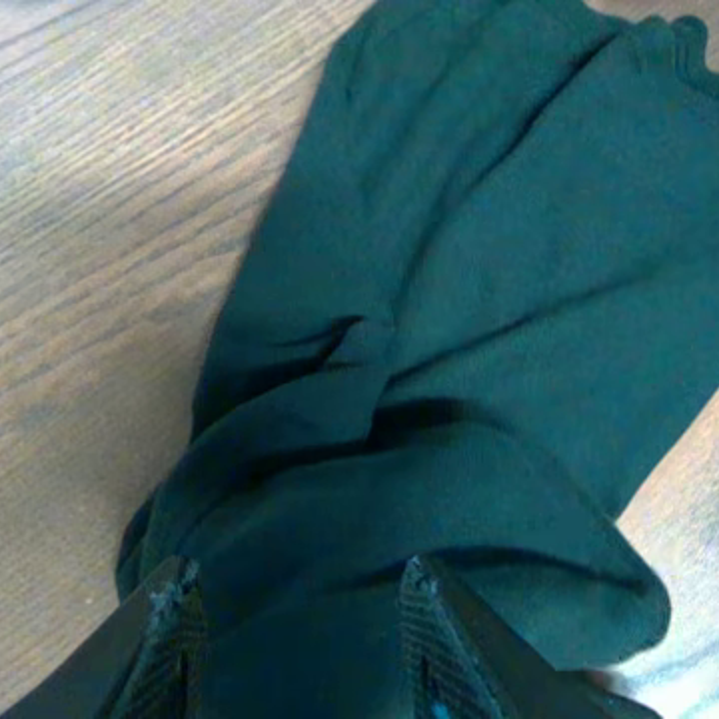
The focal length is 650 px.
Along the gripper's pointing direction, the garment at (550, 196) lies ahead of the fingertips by 25 centimeters.
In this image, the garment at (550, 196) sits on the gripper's right.
